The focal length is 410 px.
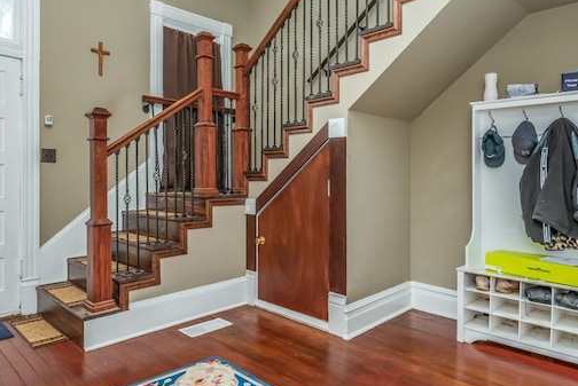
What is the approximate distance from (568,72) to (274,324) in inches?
111

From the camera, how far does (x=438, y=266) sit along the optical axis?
143 inches

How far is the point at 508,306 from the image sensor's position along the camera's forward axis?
3025 mm

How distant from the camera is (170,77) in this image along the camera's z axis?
4.27 meters

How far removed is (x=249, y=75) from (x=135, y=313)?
2.30 metres

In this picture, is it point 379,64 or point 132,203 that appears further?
point 132,203

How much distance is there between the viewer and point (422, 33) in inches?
104

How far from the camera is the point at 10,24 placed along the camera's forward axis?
322cm

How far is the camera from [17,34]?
323 cm

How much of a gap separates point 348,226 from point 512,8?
191 cm

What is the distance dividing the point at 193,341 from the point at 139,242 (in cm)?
96

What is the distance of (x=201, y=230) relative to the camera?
340 cm

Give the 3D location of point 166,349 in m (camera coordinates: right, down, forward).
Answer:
(-0.83, 1.06, 2.75)

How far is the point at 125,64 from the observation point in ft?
12.9

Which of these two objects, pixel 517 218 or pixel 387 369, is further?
pixel 517 218

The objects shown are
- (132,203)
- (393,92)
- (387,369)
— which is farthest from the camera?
(132,203)

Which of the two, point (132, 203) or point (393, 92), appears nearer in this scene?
point (393, 92)

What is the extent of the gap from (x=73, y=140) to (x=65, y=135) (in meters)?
0.08

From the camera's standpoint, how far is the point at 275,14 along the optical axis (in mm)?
4842

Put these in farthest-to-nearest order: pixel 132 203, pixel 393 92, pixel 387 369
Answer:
1. pixel 132 203
2. pixel 393 92
3. pixel 387 369

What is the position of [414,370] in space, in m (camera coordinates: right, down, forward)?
(0.76, 1.07, 2.56)

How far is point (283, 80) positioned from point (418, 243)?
228 centimetres

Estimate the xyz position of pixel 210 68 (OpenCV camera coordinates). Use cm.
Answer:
(-69, -109, 348)
